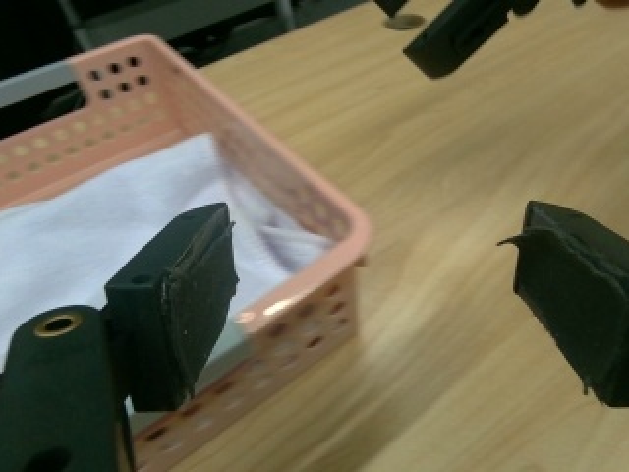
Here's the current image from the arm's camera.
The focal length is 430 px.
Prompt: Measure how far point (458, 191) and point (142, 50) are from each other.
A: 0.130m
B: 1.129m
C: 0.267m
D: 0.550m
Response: C

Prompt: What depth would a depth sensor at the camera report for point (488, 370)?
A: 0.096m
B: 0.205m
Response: B

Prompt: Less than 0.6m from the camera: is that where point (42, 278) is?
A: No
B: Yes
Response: B

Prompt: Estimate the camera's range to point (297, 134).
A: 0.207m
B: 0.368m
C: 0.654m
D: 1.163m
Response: B

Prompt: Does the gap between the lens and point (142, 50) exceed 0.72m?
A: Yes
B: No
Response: B

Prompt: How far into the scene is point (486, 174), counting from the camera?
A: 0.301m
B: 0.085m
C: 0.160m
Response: A

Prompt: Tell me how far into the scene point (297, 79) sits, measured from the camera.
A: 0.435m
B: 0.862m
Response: A

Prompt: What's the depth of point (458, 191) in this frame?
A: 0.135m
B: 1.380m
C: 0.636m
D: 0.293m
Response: D

